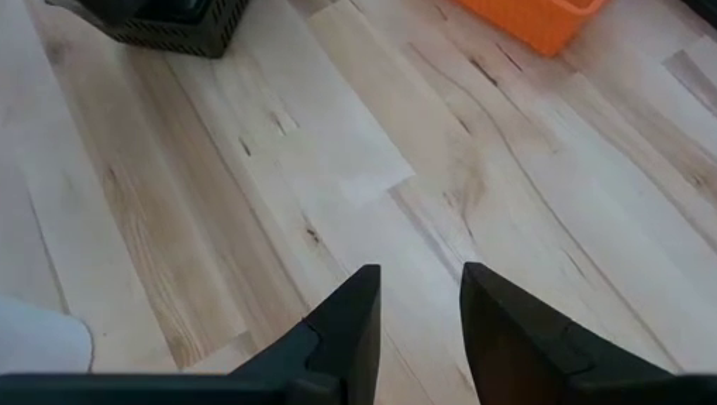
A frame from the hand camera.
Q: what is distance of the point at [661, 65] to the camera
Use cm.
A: 29.3 cm
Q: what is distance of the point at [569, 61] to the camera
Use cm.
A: 30.2 cm
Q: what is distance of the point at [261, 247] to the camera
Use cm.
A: 27.6 cm
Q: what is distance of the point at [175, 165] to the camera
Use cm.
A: 30.4 cm
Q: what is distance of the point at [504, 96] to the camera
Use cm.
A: 29.7 cm
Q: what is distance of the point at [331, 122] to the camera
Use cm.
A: 30.4 cm
